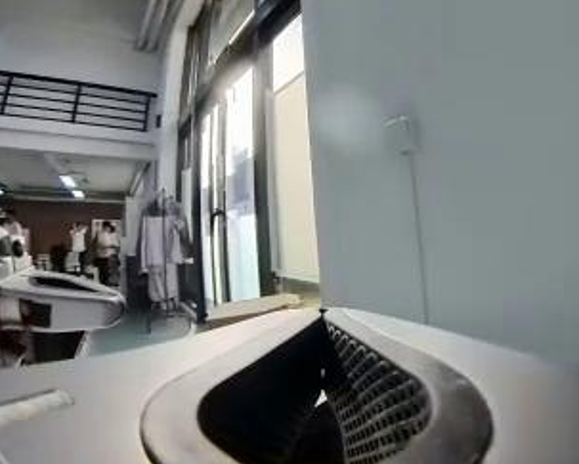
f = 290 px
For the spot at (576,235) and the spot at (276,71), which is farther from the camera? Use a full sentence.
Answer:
Measured from the camera, the farther of the spot at (576,235) and the spot at (276,71) is the spot at (276,71).
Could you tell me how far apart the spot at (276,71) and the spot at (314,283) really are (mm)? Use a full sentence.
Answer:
In the real scene, the spot at (276,71) and the spot at (314,283) are separated by 1504 mm, point to point.
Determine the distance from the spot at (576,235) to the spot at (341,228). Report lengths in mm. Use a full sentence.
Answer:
The actual distance between the spot at (576,235) and the spot at (341,228) is close to 622 mm.
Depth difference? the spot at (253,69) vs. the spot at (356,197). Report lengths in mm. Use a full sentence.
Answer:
Relative to the camera, the spot at (253,69) is deeper than the spot at (356,197) by 1175 mm.
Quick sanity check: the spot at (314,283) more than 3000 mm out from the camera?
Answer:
no
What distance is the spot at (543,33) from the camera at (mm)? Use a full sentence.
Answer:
The z-distance from the camera to the spot at (543,33) is 342 mm.
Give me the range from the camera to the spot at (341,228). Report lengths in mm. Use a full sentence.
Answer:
Relative to the camera, the spot at (341,228) sits at a depth of 894 mm.
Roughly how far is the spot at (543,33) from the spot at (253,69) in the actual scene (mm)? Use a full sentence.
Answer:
The spot at (543,33) and the spot at (253,69) sit about 2047 mm from each other.
